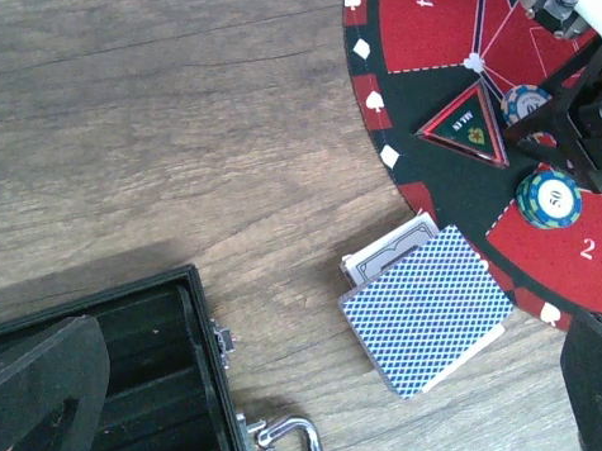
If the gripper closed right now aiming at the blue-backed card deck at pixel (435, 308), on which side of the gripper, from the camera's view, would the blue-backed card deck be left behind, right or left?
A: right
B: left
A
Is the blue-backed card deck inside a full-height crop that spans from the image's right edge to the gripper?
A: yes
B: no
A
